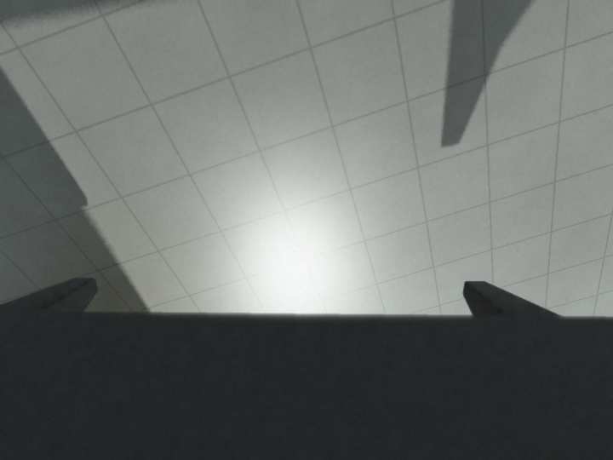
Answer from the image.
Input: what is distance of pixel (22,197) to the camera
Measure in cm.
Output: 12.2
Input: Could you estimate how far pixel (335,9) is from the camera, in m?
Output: 0.102
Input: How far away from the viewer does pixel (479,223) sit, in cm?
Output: 14.7
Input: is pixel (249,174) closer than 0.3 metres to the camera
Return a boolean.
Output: true
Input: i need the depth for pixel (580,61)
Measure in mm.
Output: 117
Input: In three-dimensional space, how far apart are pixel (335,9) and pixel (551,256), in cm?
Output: 12.5
